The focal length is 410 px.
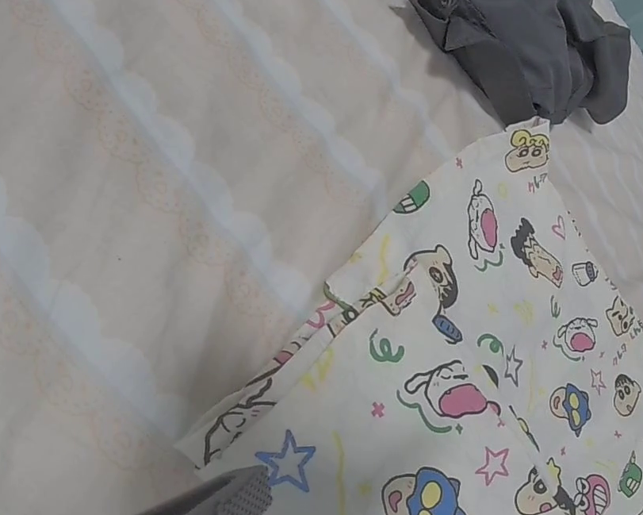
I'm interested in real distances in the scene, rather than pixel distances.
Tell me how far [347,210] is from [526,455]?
7.07 inches

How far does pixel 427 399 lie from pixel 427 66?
0.24 metres

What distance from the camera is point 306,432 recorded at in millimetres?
158

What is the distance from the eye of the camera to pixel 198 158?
0.19 m

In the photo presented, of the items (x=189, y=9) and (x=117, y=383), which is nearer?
(x=117, y=383)

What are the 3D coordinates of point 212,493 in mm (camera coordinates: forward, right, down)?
(83, -26, 50)

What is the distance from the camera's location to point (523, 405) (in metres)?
0.25

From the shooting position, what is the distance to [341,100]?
241 millimetres

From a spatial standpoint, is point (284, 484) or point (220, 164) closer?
point (284, 484)

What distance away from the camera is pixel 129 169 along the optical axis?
0.575 ft

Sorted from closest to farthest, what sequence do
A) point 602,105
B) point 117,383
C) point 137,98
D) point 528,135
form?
point 117,383
point 137,98
point 528,135
point 602,105

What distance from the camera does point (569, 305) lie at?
296mm

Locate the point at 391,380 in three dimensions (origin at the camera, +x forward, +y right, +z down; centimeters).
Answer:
(18.7, 3.1, 5.8)

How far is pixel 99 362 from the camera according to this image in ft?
0.49

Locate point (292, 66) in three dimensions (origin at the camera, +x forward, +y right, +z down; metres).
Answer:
(0.232, -0.021, -0.109)

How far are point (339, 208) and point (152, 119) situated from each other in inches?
3.95

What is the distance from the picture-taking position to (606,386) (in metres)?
0.30

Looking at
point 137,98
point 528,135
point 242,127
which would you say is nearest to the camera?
point 137,98

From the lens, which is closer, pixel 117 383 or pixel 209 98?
pixel 117 383

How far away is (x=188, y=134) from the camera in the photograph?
0.19m

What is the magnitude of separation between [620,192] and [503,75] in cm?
30.5

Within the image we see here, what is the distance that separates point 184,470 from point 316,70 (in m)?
0.22

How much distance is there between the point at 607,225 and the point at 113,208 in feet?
1.50
